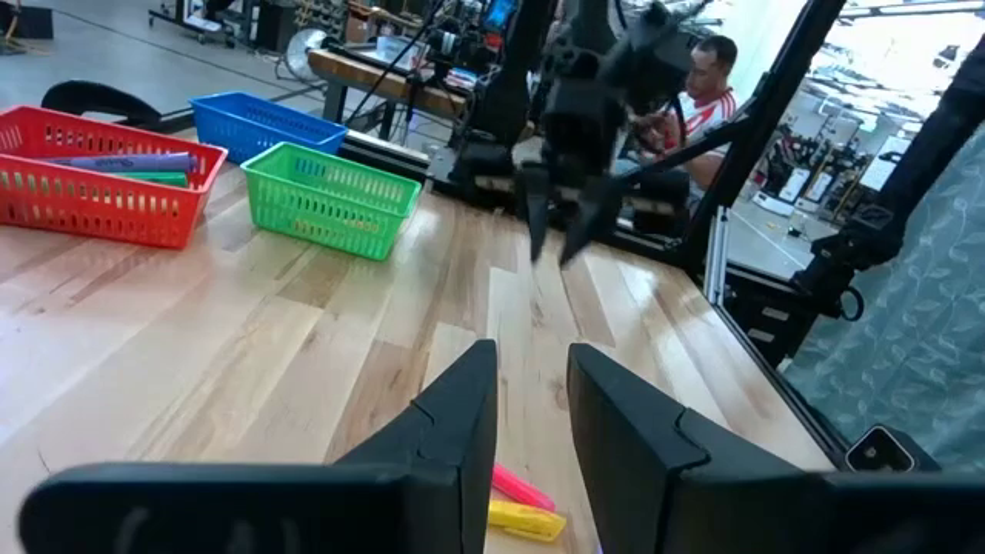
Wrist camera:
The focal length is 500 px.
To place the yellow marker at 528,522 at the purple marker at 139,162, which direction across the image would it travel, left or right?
Left.
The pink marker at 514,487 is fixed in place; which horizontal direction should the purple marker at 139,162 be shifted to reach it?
Right.
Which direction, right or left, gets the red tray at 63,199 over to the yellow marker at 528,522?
Right.
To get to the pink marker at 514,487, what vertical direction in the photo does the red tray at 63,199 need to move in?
Down.
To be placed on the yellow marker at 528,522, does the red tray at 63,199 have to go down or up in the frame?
Down.
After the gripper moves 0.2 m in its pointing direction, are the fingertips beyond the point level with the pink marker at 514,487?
Yes.
